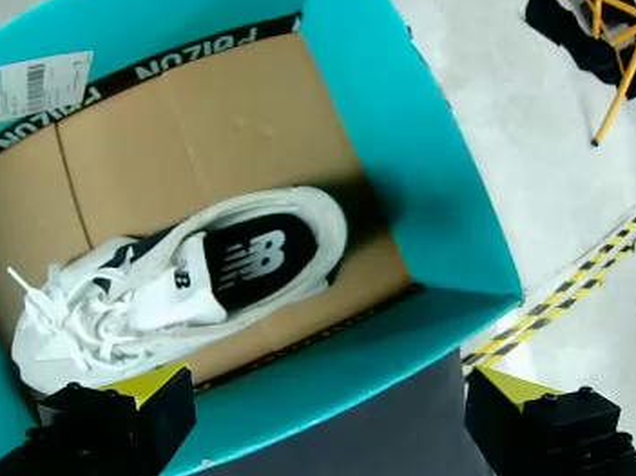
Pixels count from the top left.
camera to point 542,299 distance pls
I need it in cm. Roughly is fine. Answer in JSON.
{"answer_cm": 128}

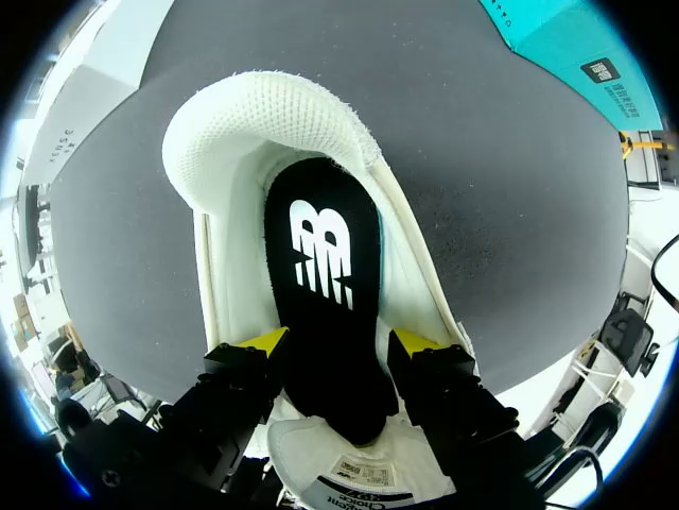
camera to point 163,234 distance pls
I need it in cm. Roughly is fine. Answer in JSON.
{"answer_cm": 15}

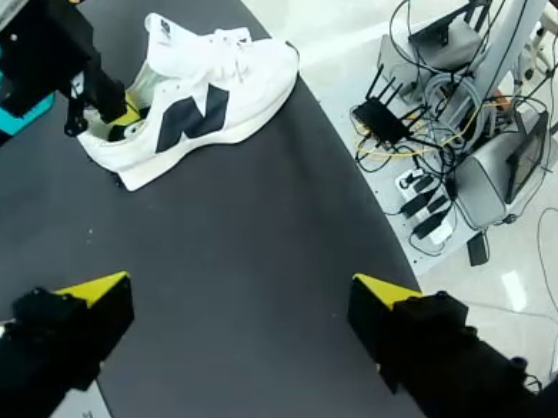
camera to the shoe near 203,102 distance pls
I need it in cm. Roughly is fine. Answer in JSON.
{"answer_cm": 31}

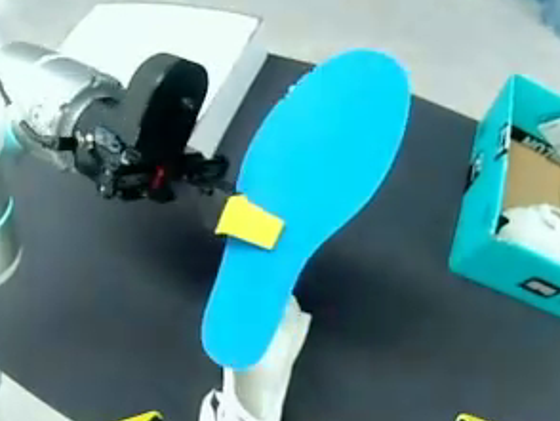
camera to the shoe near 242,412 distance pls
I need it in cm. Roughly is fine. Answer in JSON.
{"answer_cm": 35}

